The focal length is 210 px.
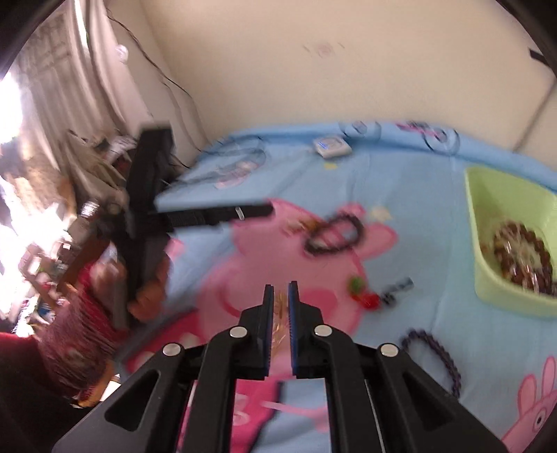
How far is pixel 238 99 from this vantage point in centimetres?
49.4

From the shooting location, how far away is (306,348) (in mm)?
73

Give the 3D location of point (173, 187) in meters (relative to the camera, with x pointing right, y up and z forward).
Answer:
(-0.288, 0.135, 0.515)

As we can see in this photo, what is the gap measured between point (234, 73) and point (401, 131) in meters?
0.432

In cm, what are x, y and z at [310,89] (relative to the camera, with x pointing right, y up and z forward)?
(6.3, 31.8, 37.4)

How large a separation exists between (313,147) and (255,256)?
27.5 cm

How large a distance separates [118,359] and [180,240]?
21.2 centimetres

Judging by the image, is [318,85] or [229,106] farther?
[229,106]

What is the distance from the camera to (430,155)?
27.6cm

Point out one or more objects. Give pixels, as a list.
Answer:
- purple braided band (439, 352)

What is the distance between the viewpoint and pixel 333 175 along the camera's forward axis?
317 mm

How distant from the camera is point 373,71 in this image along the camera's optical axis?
27.4cm

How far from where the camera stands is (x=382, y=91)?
293 millimetres

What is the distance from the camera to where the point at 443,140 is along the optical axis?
25.2cm

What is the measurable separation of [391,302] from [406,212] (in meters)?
0.119

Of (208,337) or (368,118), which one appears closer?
(208,337)

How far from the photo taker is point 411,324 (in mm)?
137
